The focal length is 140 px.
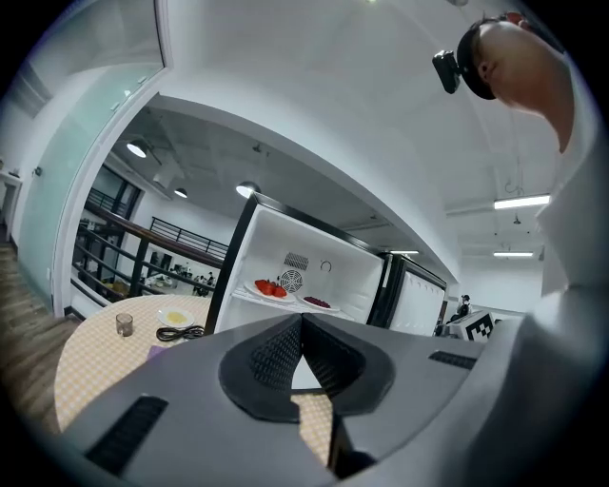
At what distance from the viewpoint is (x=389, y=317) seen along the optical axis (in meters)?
0.314

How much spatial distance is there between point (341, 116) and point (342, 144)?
30.6cm

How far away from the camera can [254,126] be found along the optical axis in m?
0.960

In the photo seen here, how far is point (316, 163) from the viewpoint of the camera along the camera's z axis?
1.196 meters

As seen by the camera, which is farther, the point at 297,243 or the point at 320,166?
the point at 320,166

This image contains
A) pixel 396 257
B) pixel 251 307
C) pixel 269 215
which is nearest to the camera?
pixel 269 215

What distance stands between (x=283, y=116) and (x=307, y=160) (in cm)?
45.5

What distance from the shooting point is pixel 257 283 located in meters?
0.363

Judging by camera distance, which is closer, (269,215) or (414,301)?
(269,215)

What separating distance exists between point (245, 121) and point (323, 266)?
50.13 inches

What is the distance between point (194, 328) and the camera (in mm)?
375

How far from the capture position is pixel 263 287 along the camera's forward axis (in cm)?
34.1

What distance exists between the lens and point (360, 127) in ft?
3.788

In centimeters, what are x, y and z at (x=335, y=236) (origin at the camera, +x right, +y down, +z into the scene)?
(7.1, -1.5, 31.0)

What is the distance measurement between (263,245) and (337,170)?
111.1 cm

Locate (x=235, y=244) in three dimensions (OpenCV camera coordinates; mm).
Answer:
(-125, 3, 251)

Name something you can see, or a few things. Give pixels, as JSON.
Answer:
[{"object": "small glass", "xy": [123, 324]}, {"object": "black cable", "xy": [180, 333]}]

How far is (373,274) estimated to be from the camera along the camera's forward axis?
389 mm
